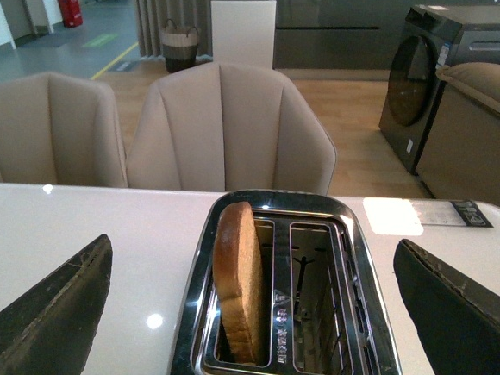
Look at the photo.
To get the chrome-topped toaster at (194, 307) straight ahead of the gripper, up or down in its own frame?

down

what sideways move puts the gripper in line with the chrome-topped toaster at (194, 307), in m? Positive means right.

-0.031

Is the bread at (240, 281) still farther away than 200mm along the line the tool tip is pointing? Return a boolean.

False

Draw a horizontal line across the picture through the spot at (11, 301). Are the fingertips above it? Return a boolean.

True

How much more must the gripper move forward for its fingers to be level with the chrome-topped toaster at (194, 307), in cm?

9.5

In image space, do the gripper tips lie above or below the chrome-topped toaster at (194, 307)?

Above

